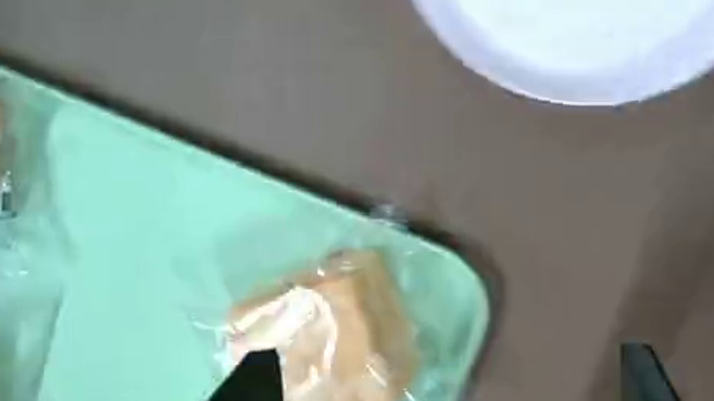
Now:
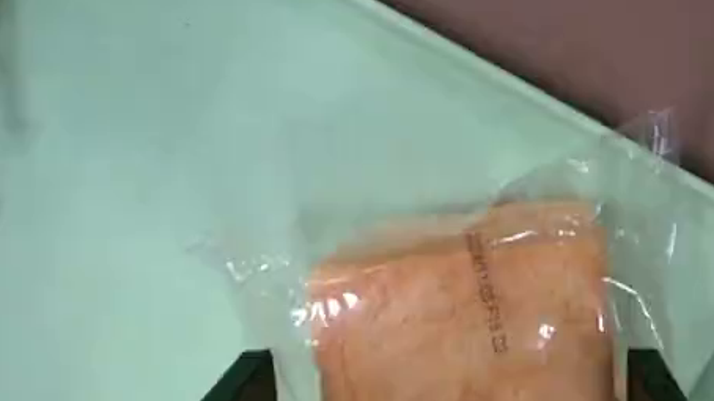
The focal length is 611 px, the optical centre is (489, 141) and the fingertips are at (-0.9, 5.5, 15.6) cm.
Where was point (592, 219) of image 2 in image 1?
[369, 259]
